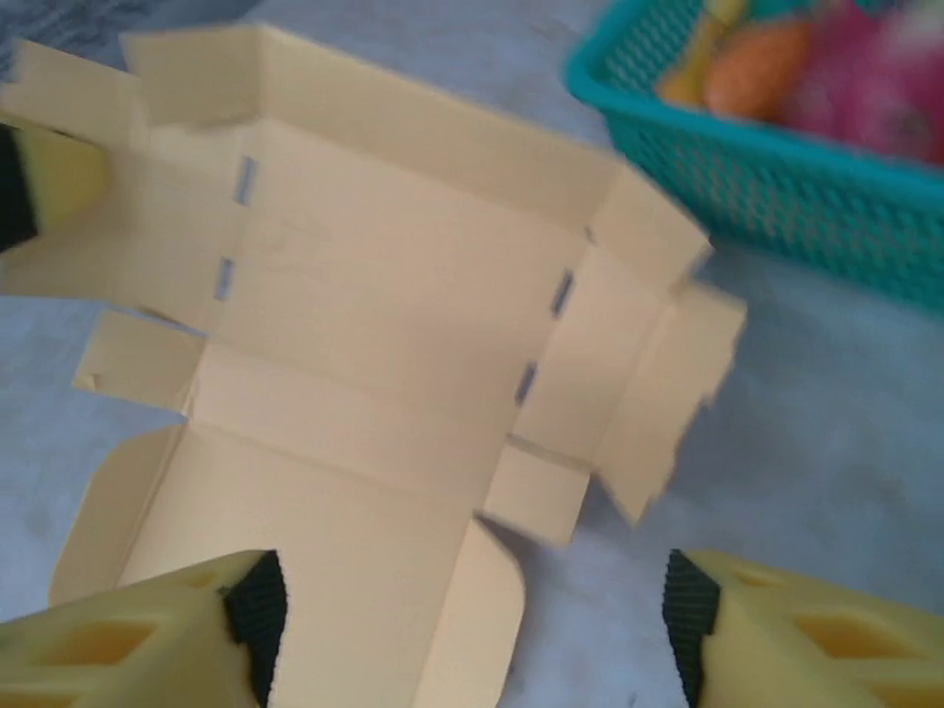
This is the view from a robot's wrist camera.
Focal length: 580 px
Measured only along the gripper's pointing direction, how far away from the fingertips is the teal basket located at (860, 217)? About 206 millimeters, forward only.
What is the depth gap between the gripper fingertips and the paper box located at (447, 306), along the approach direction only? Something like 177 millimeters.
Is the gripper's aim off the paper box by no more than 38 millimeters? Yes
